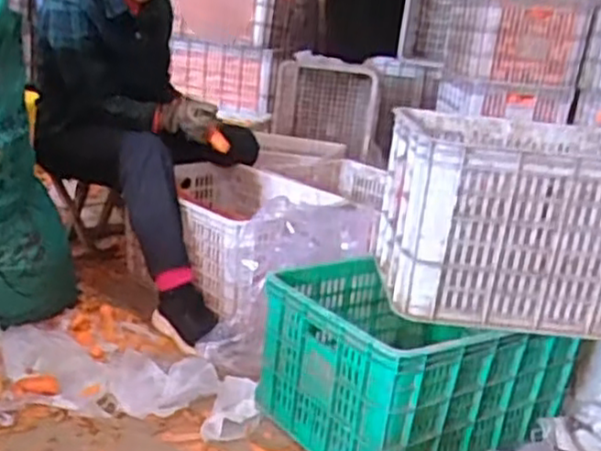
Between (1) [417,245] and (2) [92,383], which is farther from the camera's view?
(2) [92,383]

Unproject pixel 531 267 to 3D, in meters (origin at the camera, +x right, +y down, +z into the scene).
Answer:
(0.345, 0.064, 1.095)

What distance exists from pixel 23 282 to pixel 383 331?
0.725 metres

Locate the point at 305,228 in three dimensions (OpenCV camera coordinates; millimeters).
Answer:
(9, 8, 1469)

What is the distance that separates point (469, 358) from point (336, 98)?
1884mm

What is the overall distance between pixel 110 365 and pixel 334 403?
479mm

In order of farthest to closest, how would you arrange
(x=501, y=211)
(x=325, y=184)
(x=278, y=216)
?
1. (x=325, y=184)
2. (x=278, y=216)
3. (x=501, y=211)

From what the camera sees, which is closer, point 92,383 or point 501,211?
point 501,211

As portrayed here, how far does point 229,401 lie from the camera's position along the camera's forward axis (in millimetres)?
1268

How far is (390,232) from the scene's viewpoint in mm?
1277

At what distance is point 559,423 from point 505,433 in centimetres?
12.6

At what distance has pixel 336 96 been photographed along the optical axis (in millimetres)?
2825

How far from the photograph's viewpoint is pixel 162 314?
59.49 inches

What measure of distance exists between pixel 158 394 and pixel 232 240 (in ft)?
1.132

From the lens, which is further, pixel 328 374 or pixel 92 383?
pixel 92 383

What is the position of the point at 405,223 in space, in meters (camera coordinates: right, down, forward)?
(0.160, -0.003, 1.118)

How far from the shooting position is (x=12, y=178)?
4.568ft

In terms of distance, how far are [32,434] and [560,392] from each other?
35.80 inches

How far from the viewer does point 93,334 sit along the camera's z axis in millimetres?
1459

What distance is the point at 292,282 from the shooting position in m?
1.274

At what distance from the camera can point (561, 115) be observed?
7.354ft

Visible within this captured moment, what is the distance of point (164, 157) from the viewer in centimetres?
156.2

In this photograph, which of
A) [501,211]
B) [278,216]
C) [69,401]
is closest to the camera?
[501,211]
